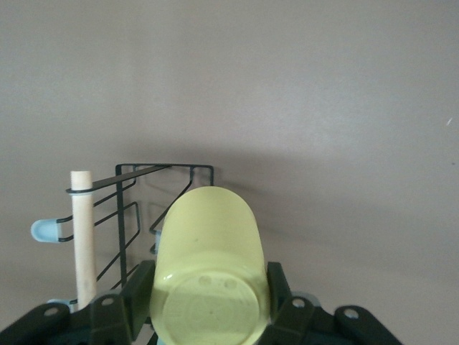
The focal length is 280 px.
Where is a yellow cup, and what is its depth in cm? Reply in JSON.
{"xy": [211, 291], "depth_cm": 12.2}
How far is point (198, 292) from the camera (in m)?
0.121
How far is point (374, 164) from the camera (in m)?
0.333
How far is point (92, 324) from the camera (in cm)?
10.0
